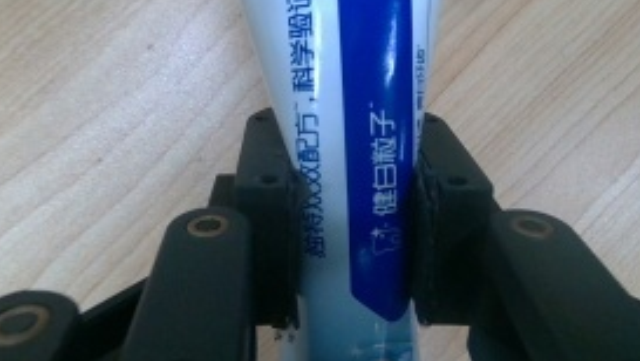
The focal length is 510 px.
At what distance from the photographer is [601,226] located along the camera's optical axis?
0.18 m

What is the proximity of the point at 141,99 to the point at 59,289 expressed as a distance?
2.57 inches

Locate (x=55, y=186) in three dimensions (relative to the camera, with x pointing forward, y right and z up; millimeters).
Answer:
(158, -84, -2)

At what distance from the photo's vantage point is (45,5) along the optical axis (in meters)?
0.15

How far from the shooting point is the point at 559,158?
0.585 feet

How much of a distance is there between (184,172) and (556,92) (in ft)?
0.43

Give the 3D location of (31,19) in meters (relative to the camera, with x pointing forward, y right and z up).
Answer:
(0.155, -0.091, 0.051)

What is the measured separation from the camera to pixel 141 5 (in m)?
0.16

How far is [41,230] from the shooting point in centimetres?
15.8

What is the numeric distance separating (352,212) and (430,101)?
103 millimetres

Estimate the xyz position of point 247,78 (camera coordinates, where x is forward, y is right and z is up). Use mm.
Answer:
(164, -24, 33)

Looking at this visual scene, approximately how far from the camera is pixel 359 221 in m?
0.08

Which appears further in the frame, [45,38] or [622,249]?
[622,249]

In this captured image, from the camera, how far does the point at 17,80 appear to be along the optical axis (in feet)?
0.51

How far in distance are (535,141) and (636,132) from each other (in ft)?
0.13

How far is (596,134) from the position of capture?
180mm

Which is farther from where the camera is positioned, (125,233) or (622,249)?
(622,249)

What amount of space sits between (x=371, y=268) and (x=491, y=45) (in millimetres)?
123

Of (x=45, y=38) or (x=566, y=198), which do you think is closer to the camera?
(x=45, y=38)

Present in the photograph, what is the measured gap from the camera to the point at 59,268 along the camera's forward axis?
159 mm
